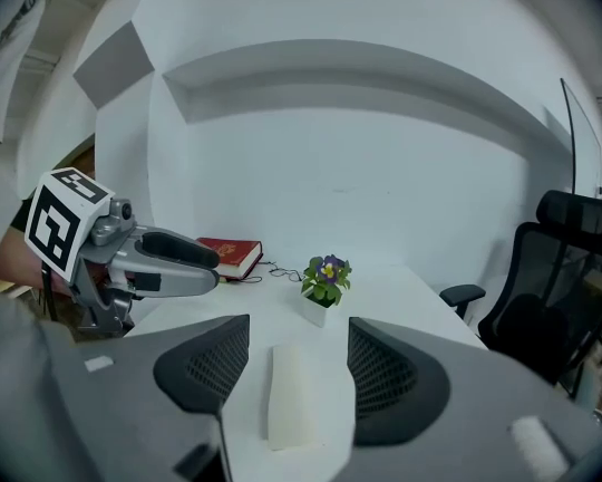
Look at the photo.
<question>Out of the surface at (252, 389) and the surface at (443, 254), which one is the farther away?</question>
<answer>The surface at (443, 254).</answer>
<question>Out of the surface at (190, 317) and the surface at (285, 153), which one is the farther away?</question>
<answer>The surface at (285, 153).</answer>
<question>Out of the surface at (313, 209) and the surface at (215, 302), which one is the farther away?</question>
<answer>The surface at (313, 209).</answer>
